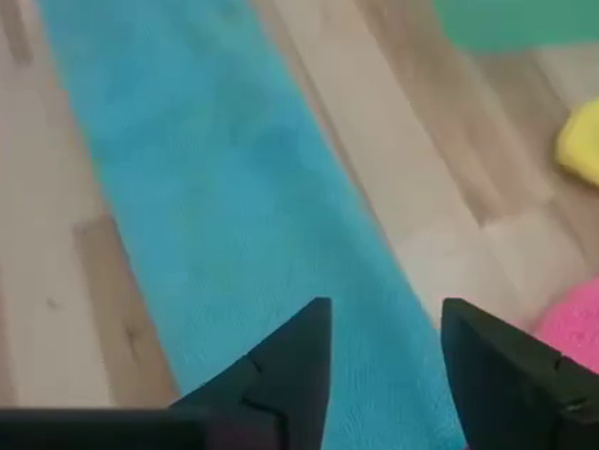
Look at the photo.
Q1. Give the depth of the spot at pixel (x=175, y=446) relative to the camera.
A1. 3.7 centimeters

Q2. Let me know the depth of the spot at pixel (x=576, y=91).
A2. 24.5 centimeters

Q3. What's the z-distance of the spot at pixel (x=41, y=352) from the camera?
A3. 20.3 centimeters

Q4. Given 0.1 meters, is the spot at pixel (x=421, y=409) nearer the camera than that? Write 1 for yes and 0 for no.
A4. 0

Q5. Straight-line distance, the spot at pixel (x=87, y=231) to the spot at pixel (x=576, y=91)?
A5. 26.4 centimeters

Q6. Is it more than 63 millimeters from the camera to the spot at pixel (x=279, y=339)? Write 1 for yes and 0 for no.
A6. 1

